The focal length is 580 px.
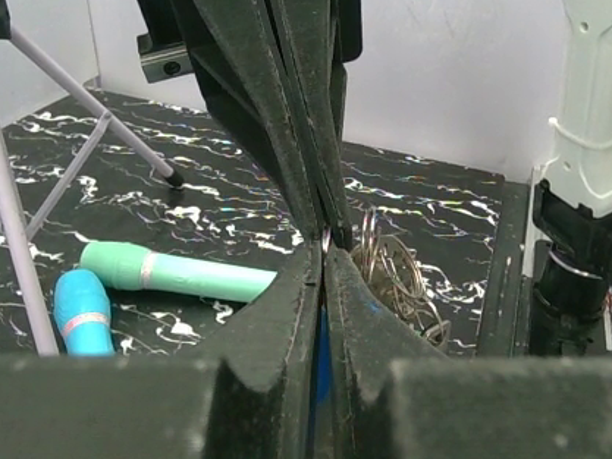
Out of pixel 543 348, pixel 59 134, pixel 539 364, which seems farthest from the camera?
pixel 59 134

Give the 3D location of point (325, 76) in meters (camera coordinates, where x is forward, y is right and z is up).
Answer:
(0.150, 0.005, 0.041)

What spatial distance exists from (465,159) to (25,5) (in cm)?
68.0

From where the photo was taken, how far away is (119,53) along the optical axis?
96.9 cm

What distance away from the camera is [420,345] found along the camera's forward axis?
0.279 ft

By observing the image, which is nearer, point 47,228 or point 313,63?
point 313,63

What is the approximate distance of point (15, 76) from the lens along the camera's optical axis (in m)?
0.847

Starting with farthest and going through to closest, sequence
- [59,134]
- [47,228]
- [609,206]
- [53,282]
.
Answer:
[59,134]
[47,228]
[53,282]
[609,206]

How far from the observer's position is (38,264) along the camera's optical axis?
597 millimetres

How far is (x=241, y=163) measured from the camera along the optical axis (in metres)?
0.785

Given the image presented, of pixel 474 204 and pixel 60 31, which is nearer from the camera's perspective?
pixel 474 204

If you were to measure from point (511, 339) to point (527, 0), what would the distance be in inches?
16.62

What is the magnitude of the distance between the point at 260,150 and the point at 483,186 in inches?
24.89

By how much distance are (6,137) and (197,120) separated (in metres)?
0.267

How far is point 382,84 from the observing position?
0.809 meters

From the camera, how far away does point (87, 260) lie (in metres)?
0.548

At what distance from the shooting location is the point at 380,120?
0.839 meters

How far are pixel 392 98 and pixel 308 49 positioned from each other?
2.272 feet

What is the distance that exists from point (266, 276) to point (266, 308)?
45.4 centimetres

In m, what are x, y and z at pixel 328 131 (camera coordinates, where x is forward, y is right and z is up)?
(0.152, 0.006, 0.026)

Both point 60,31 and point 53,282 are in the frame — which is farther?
point 60,31

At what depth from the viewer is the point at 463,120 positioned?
0.796 m

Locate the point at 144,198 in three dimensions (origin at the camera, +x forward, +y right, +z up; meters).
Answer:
(0.702, -0.194, 0.038)
